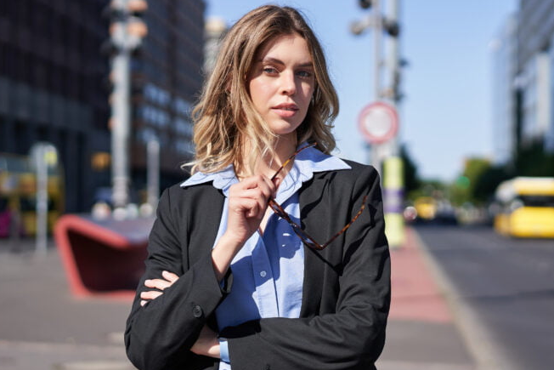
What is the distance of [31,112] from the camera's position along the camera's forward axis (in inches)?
2380

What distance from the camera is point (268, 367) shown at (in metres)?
2.27

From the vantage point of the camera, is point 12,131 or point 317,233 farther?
point 12,131

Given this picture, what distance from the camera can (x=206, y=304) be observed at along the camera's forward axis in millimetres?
2233

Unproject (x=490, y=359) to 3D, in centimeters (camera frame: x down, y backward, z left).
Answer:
(166, -1003, -204)

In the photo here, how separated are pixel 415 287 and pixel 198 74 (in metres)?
15.3

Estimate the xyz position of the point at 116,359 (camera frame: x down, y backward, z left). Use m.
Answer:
(1.60, -9.74, 1.47)

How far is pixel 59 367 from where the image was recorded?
9.06 metres

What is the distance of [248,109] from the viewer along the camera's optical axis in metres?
2.39

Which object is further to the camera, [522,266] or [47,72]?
[47,72]

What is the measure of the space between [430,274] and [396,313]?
7836 millimetres

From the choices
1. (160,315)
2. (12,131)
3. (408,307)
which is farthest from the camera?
(12,131)

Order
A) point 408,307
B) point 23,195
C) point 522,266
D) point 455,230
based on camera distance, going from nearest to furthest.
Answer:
point 408,307 < point 522,266 < point 23,195 < point 455,230

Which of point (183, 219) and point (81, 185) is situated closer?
point (183, 219)

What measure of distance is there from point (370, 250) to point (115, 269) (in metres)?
15.2

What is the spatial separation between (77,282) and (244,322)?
14.3m

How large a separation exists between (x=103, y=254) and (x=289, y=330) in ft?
48.8

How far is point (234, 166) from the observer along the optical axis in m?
2.48

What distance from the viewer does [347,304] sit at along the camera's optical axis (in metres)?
2.31

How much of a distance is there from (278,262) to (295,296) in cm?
8

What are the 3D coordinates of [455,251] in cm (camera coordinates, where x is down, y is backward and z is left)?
(234, -3720, -633)

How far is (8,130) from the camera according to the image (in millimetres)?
56997

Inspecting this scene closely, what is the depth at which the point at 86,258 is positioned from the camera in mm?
16617
